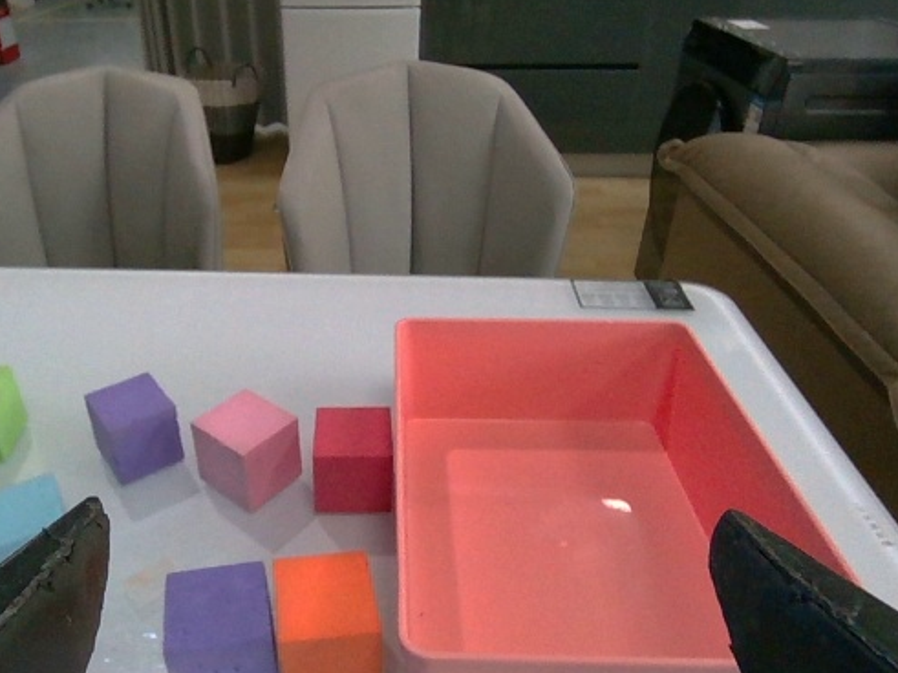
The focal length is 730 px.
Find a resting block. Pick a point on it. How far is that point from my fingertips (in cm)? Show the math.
Where the fingertips would meet: pixel (407, 530), depth ≈ 10.0 cm
Resting block: pixel (216, 622), depth ≈ 41.7 cm
Ahead = object depth − fingertip depth = 41.7 − 10.0 = 31.7 cm
Right of the fingertips ≈ -8.4 cm
Down from the fingertips ≈ 12.4 cm
Distance = √(ahead² + right² + down²) = √(31.7² + (-8.4)² + 12.4²) = 35.1 cm
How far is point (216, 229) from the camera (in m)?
1.160
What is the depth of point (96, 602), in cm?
9.6
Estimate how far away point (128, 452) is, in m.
0.590
